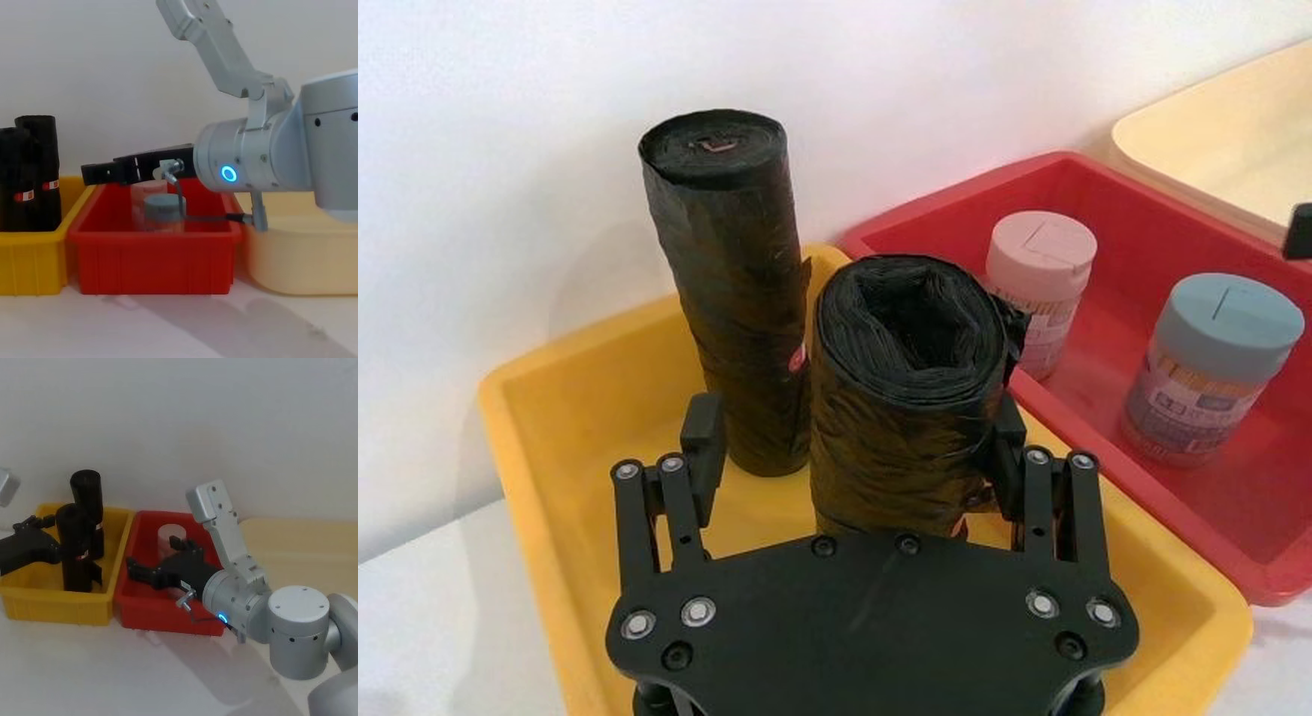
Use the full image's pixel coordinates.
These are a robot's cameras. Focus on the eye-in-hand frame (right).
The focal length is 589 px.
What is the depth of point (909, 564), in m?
0.11
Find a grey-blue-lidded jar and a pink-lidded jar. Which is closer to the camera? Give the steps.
Grey-blue-lidded jar: at (1215, 366), depth ≈ 24.2 cm
Pink-lidded jar: at (1038, 275), depth ≈ 28.0 cm
Compare the depths: 24.2 < 28.0
Closer: grey-blue-lidded jar
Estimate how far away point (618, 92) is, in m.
0.21
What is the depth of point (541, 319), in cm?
24.3
